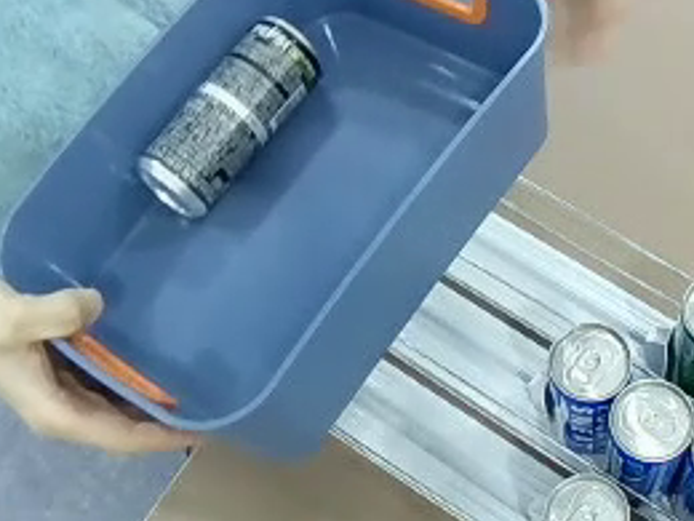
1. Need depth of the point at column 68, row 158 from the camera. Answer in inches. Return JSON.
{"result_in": 22.0}
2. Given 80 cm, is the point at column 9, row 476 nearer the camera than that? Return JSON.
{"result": false}
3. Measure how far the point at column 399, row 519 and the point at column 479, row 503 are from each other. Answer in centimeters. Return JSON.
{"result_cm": 6.1}
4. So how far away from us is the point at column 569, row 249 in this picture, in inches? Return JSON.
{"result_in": 29.4}
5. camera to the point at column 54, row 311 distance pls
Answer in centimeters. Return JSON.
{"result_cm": 49.5}
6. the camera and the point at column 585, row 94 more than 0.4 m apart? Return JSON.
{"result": true}
